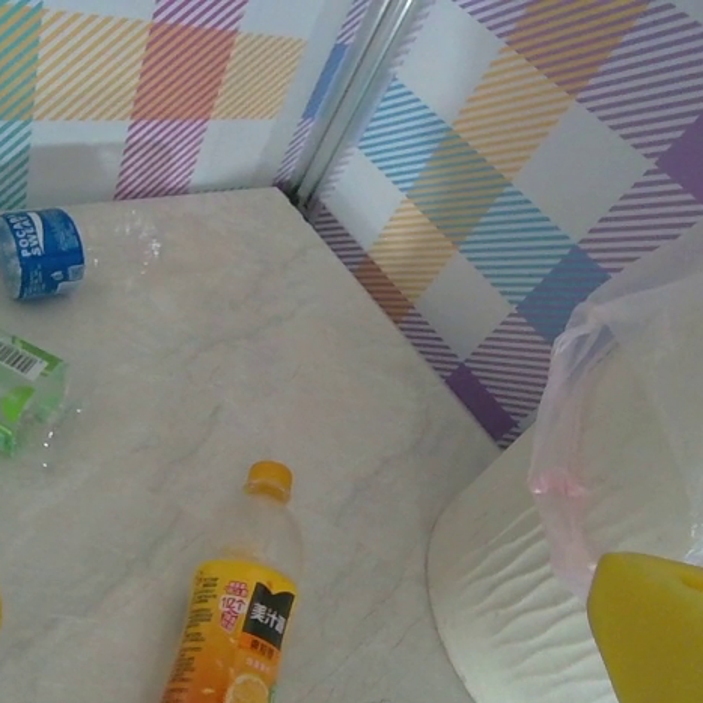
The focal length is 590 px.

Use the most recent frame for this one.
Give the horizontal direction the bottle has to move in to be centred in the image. Right
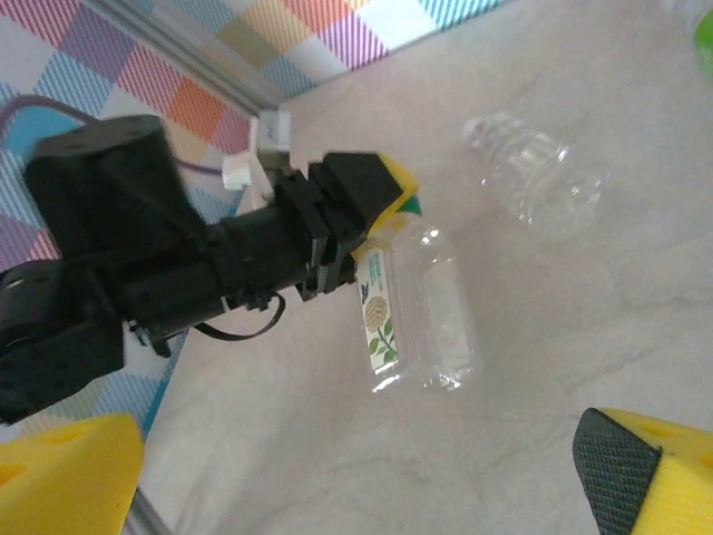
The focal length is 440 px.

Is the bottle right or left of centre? Right
